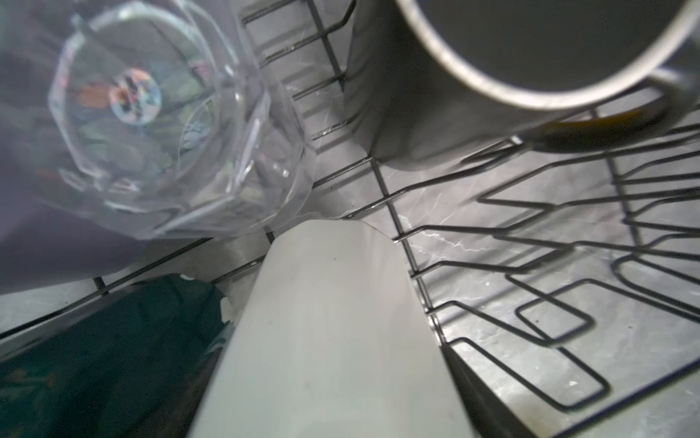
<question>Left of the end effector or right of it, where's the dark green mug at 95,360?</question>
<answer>Pretty sure it's left.</answer>
